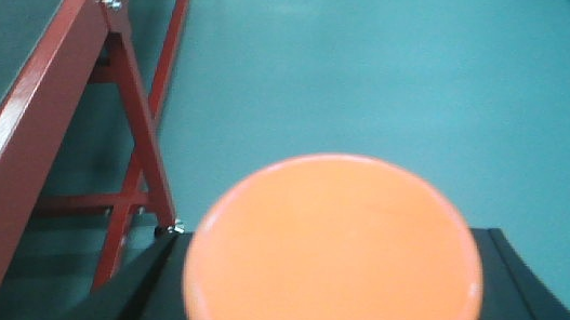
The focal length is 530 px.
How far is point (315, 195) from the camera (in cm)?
9.8
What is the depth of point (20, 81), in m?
0.68
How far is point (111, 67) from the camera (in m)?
1.00
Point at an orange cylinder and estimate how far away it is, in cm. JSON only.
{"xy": [332, 279], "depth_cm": 8.6}
